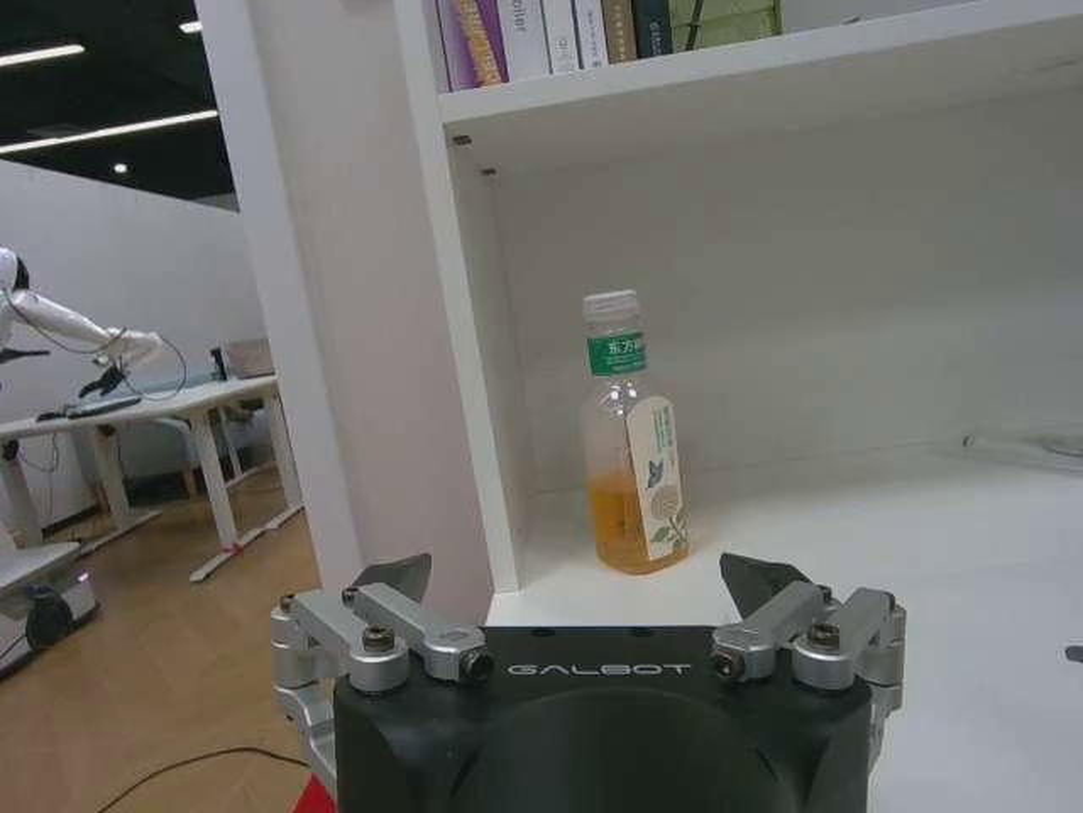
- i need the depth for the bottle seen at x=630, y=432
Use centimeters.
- ~46.4 centimeters
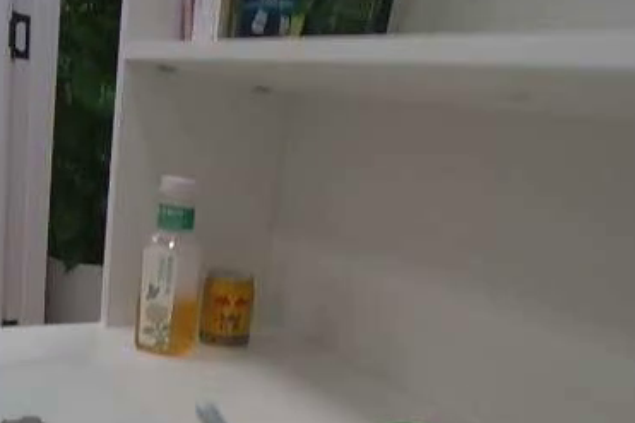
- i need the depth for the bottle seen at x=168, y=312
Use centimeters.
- ~76.9 centimeters
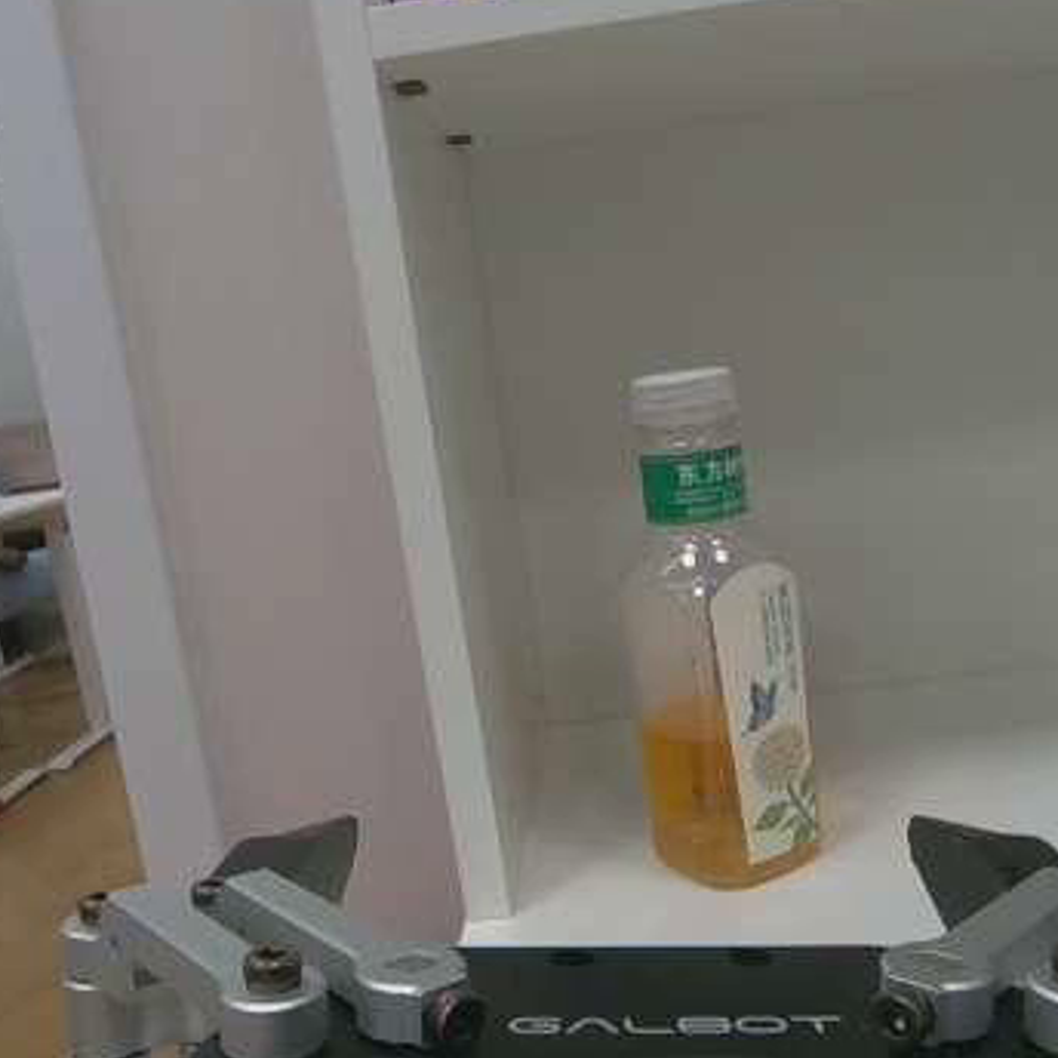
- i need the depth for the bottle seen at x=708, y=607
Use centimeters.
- ~45.8 centimeters
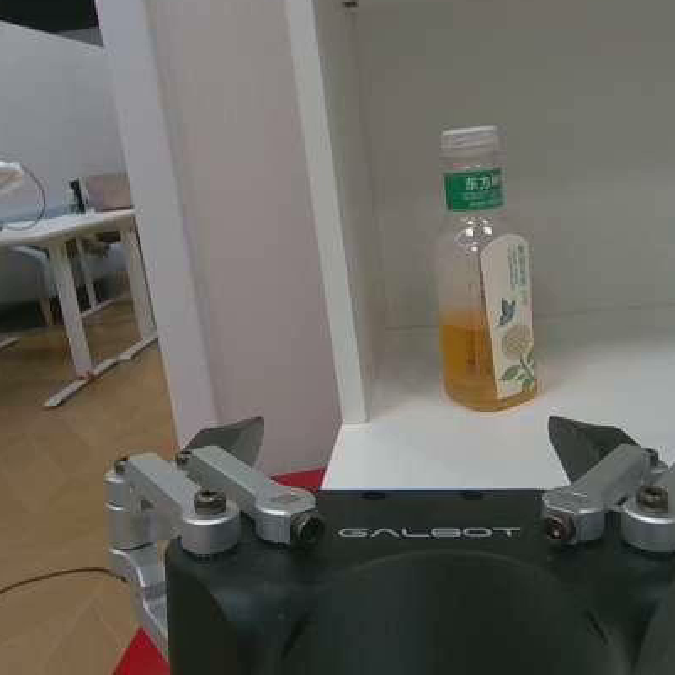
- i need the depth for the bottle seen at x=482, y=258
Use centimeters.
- ~45.7 centimeters
